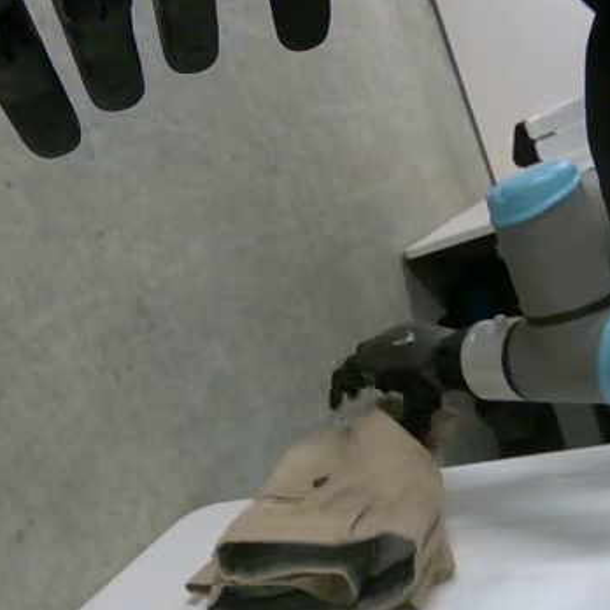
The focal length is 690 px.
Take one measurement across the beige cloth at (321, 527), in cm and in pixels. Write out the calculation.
Actual size ≈ 19.1 cm
Endpoints: (214, 553), (442, 499)
Size in pixels = √((442 − 214)² + (553 − 499)²) = 234 px
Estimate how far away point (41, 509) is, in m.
0.739
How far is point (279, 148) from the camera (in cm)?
135.5
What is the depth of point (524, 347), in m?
0.497
